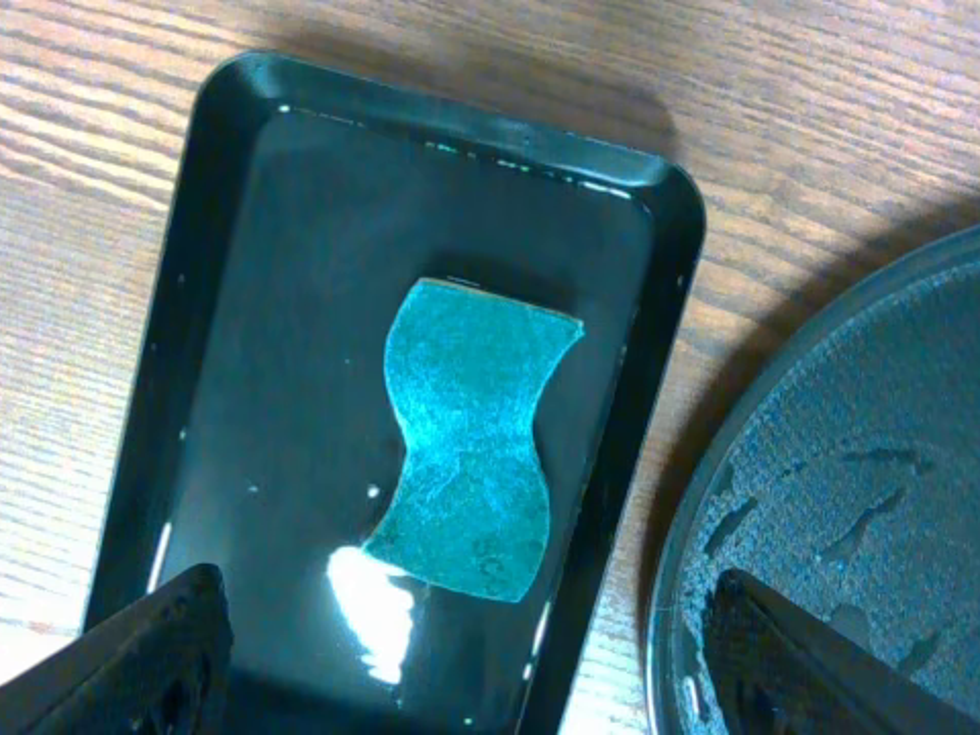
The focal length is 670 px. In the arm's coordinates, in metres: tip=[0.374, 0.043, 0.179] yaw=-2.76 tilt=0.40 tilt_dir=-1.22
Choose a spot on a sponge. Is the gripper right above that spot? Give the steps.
Sponge: pixel (468, 460)
Spot straight below the gripper: (460, 431)
Offset right in the image ≈ 0.004 m
Offset up in the image ≈ -0.011 m
Image right, in the arm's axes = (cos(yaw), sin(yaw)) = (cos(-2.76), sin(-2.76)) = (-0.928, -0.372)
Image up, in the arm's axes = (-sin(yaw), cos(yaw)) = (0.372, -0.928)
Move = offset right * image right + offset up * image up = 0.004 * (-0.928, -0.372) + (-0.011) * (0.372, -0.928) = (-0.008, 0.009) m
Goal = tip + move = (0.374, 0.043) + (-0.008, 0.009) = (0.366, 0.052) m
Distance to move = sqrt((-0.008)^2 + 0.009^2) = 0.012 m
Lined up (within 0.02 m)? 0.012 < 0.02, so yes
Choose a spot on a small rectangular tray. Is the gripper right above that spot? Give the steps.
Small rectangular tray: pixel (201, 368)
Spot straight below the gripper: (460, 431)
Offset right in the image ≈ -0.110 m
Offset up in the image ≈ 0.021 m
Image right, in the arm's axes = (cos(yaw), sin(yaw)) = (cos(-2.76), sin(-2.76)) = (-0.928, -0.372)
Image up, in the arm's axes = (-sin(yaw), cos(yaw)) = (0.372, -0.928)
Move = offset right * image right + offset up * image up = -0.110 * (-0.928, -0.372) + 0.021 * (0.372, -0.928) = (0.110, 0.021) m
Goal = tip + move = (0.374, 0.043) + (0.110, 0.021) = (0.484, 0.064) m
Distance to move = sqrt(0.110^2 + 0.021^2) = 0.112 m
Lined up (within 0.02 m)? 0.112 >= 0.02, so no
